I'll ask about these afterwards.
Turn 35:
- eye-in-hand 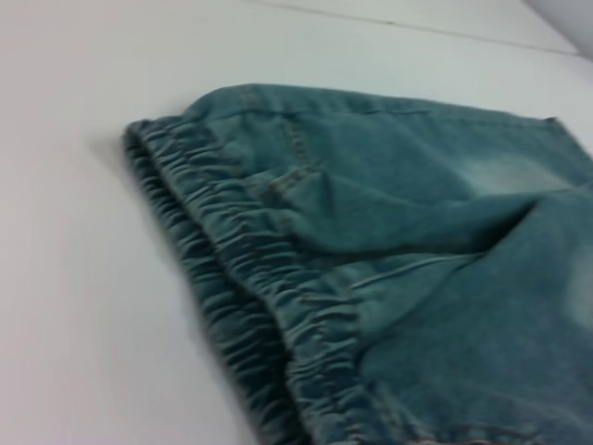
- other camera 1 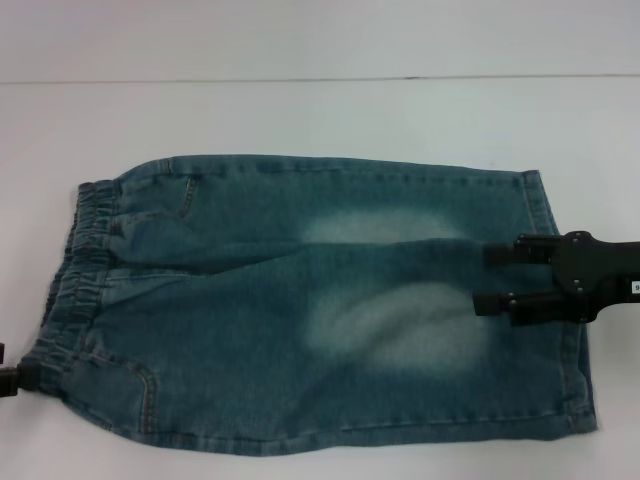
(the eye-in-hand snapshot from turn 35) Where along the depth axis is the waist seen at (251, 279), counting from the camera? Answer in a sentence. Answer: From where the picture was taken, the waist seen at (251, 279) is about 0.250 m away.
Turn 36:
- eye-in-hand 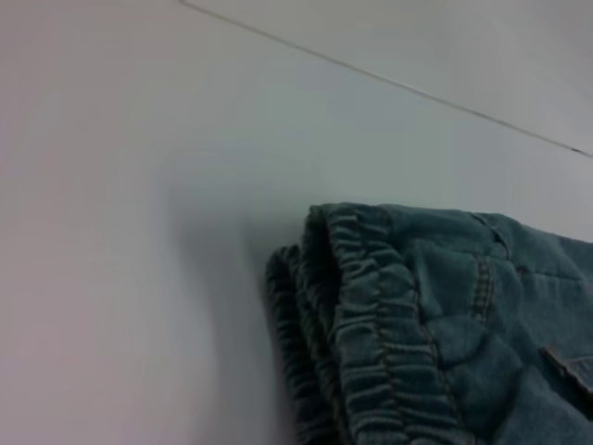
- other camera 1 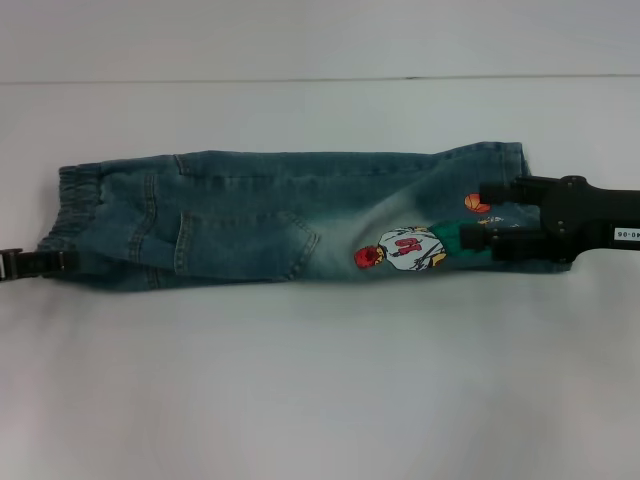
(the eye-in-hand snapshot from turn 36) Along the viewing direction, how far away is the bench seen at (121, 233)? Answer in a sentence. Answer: The depth at the bench seen at (121, 233) is 0.227 m.
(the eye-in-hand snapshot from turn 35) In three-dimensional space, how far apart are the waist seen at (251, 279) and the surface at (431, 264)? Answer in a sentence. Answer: The straight-line distance between the waist seen at (251, 279) and the surface at (431, 264) is 0.104 m.
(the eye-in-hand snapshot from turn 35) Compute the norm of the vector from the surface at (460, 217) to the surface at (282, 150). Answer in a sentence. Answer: From the surface at (460, 217) to the surface at (282, 150) it is 0.110 m.
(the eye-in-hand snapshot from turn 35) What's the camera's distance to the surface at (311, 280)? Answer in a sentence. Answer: Relative to the camera, the surface at (311, 280) sits at a depth of 0.261 m.
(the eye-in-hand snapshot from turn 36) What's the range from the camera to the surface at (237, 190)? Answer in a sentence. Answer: The estimated depth of the surface at (237, 190) from the camera is 0.274 m.
